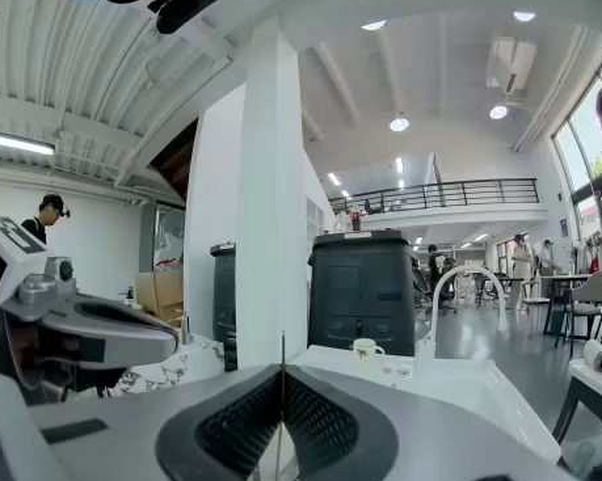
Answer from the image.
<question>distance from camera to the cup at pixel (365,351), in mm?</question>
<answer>581 millimetres</answer>
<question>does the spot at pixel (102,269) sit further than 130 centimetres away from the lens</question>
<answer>yes</answer>
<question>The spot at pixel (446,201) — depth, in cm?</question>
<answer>497 centimetres</answer>
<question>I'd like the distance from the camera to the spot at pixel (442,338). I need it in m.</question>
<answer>2.30 metres</answer>
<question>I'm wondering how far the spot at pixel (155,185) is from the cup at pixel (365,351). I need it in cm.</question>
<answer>369 centimetres</answer>
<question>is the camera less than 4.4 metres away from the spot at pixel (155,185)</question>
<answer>yes</answer>
